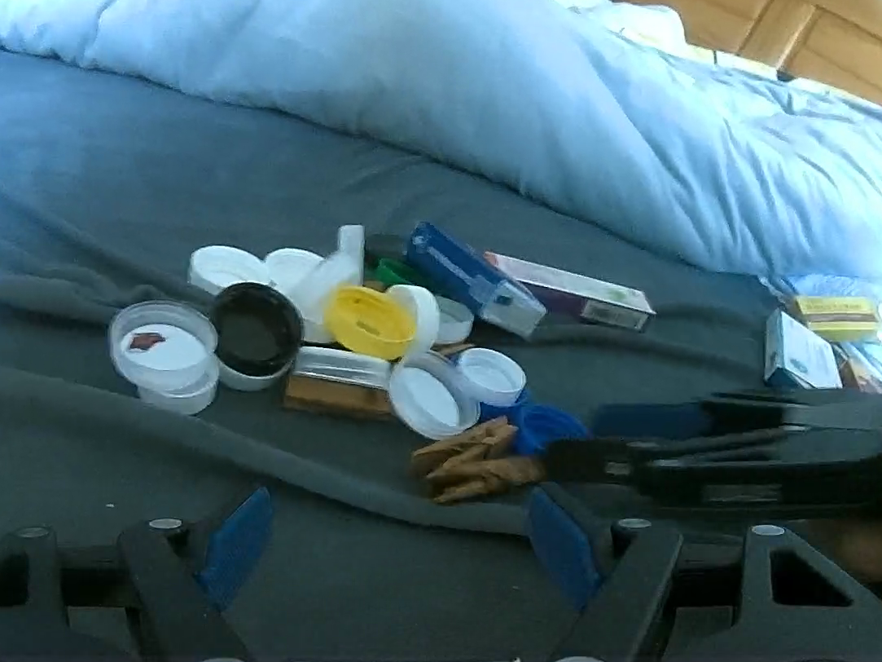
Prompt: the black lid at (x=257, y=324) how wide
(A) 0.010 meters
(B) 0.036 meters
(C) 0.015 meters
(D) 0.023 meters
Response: (B) 0.036 meters

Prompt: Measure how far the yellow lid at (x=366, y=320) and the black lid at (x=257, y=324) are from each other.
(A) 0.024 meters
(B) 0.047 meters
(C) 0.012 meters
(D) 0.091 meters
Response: (B) 0.047 meters

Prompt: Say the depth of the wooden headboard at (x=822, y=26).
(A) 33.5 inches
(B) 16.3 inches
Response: (A) 33.5 inches

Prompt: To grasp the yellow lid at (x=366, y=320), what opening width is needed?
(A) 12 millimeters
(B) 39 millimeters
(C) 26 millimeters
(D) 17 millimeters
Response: (B) 39 millimeters

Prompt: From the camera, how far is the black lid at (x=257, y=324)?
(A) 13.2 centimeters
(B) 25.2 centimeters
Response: (B) 25.2 centimeters

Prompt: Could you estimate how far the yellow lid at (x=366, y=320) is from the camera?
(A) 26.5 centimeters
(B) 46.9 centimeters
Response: (A) 26.5 centimeters

